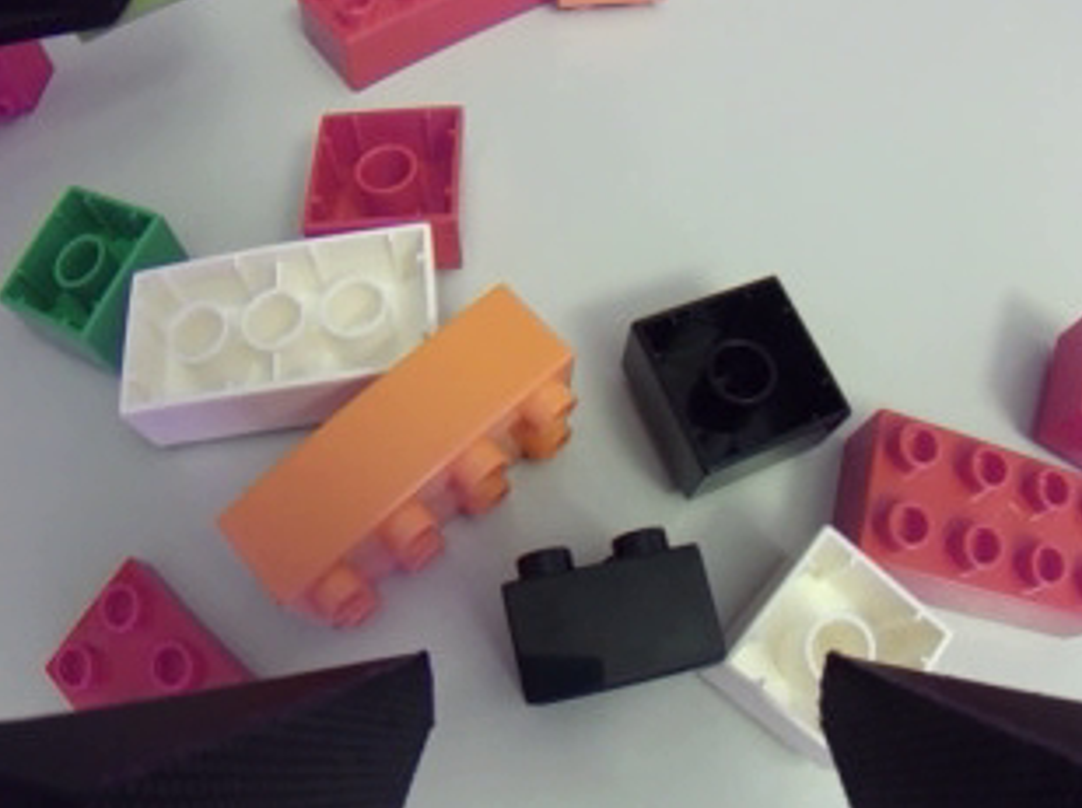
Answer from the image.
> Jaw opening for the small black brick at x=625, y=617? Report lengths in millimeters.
20 mm
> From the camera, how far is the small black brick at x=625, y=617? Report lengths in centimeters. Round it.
12 cm
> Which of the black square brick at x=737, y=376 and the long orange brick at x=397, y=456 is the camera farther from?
The black square brick
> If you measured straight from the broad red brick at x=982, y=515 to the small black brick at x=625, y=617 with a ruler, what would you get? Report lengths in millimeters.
75 mm
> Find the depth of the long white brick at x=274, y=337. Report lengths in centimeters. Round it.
14 cm
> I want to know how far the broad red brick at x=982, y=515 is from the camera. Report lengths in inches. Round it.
6 in
